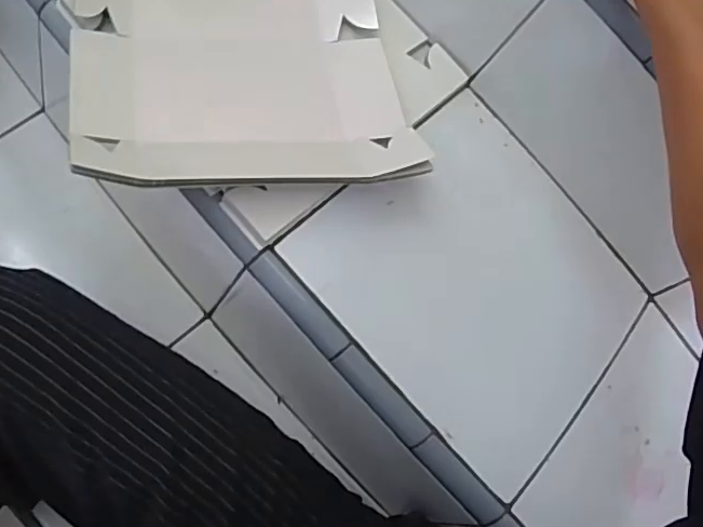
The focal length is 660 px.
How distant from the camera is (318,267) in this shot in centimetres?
54.9

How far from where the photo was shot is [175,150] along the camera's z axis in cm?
48.6

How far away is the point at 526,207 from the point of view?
0.647 metres

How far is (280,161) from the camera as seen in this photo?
1.680ft

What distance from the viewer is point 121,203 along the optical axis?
0.680 metres

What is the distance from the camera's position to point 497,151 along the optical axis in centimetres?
64.7

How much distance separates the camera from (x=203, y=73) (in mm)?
533

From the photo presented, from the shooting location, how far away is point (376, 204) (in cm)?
57.3
